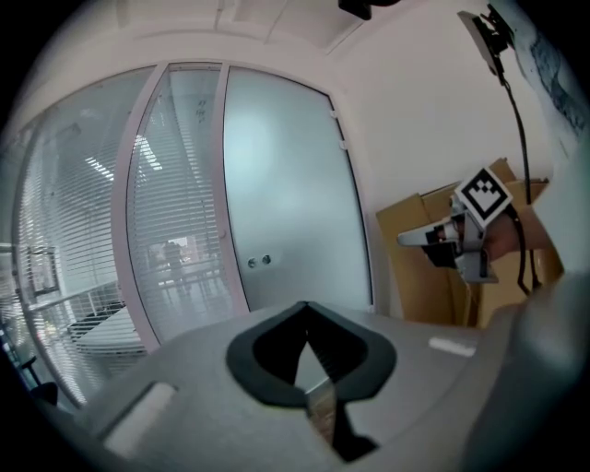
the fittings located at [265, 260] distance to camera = 0.594 m
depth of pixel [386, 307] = 1.015 m
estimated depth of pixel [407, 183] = 0.760 m
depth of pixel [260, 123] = 0.615 m
